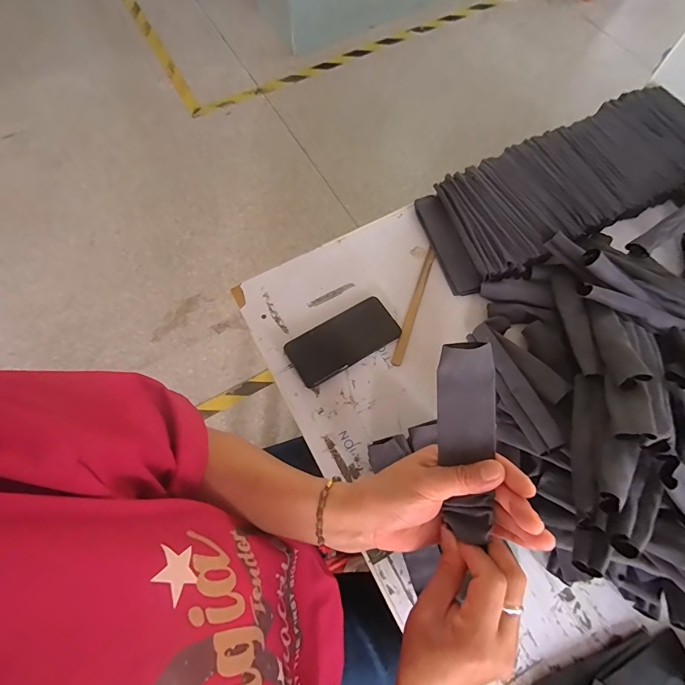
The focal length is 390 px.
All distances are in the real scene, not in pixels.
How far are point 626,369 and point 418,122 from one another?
1.750 metres

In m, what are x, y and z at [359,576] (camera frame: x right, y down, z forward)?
(0.026, 0.364, 0.603)

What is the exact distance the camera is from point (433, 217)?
0.655m

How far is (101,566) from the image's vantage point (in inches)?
8.17

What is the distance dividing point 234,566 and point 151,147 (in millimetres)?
2098

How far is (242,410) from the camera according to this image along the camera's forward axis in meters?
1.342

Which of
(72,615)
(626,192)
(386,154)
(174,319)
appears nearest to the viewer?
(72,615)

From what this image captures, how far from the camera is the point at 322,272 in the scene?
631 mm

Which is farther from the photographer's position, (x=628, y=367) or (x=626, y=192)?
(x=626, y=192)

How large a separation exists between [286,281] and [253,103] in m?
1.720

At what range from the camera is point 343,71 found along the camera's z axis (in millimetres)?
1945

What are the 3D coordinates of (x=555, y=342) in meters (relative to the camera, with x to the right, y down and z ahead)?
(0.303, 0.000, 0.552)

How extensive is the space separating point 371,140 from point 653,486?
5.810 feet

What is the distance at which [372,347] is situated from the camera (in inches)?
22.59

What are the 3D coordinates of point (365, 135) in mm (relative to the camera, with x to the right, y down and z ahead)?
(109, -965, 1803)

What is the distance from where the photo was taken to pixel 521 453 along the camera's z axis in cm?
51.0

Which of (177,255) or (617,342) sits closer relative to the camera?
(617,342)

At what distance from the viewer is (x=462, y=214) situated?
62.7cm

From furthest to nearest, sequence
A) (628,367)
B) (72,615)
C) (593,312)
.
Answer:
(593,312)
(628,367)
(72,615)

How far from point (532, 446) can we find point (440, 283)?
278 millimetres

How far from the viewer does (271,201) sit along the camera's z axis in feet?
5.524

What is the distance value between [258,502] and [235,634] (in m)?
0.103

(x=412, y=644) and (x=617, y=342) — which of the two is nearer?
(x=412, y=644)
